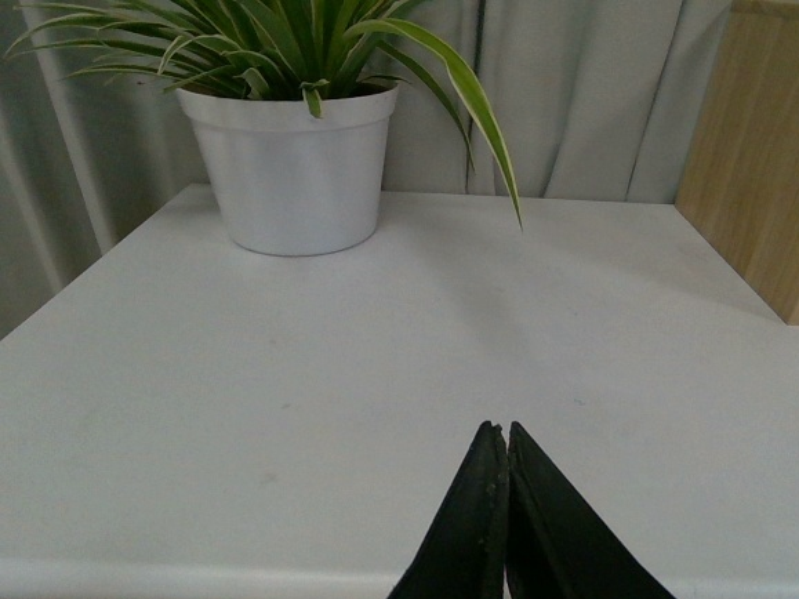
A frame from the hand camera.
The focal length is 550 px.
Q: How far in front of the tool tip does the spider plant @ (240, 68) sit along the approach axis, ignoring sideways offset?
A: roughly 34 centimeters
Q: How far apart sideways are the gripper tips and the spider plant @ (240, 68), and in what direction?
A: 15 centimeters to the left
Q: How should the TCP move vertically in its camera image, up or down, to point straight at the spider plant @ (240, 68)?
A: up
